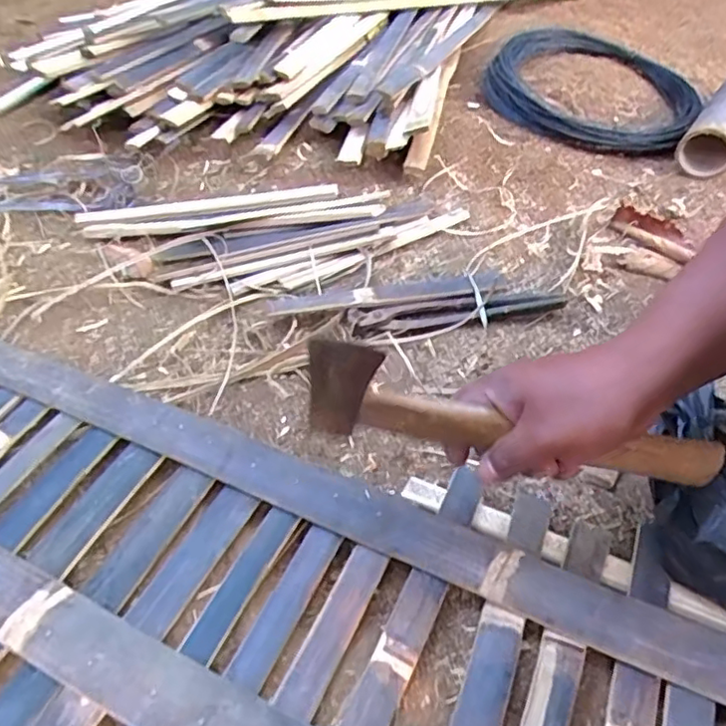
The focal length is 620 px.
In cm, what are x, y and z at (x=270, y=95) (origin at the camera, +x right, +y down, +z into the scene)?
(-12.2, -35.5, 81.2)

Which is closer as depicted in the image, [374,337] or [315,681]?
[315,681]

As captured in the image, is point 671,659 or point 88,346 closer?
point 671,659

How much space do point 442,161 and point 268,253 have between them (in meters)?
0.296

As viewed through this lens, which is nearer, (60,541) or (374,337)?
(60,541)

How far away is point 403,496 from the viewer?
1.591 ft

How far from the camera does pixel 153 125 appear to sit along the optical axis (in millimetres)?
820

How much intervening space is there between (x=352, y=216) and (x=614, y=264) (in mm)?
299

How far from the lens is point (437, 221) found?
721 mm

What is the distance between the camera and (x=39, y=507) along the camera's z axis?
492 millimetres

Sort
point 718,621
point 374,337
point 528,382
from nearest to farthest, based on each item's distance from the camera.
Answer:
point 528,382
point 718,621
point 374,337

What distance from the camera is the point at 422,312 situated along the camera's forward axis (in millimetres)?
615

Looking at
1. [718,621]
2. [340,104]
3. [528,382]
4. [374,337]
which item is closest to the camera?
[528,382]

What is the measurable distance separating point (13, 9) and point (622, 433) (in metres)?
1.677

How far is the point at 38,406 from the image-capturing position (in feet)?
1.782

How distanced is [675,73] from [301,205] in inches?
28.92

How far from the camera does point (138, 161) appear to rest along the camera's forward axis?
2.610 feet

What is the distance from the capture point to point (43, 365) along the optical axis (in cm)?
56.8

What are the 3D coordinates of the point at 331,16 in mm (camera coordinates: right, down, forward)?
(-51, -554, 973)

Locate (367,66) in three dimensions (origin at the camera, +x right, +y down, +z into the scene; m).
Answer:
(0.008, -0.438, 0.898)

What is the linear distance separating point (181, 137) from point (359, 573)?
0.652m

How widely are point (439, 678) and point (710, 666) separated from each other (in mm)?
167

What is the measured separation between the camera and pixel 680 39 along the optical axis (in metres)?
1.128
